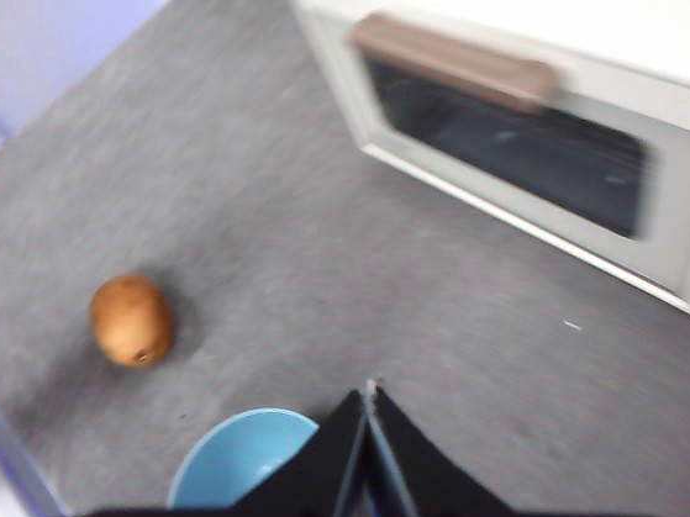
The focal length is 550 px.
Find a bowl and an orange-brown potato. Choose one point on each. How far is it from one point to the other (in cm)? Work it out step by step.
Bowl: pixel (241, 458), depth ≈ 39.7 cm
Orange-brown potato: pixel (131, 318), depth ≈ 44.7 cm
Gap in the image plane ≈ 13.9 cm
Depth gap = 44.7 - 39.7 = 5.0 cm
Distance = √(gap in the image plane² + depth gap²) = √(13.9² + 5.0²) = 14.8 cm
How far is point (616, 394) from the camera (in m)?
0.373
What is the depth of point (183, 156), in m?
0.623
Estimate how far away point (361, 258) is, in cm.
48.7
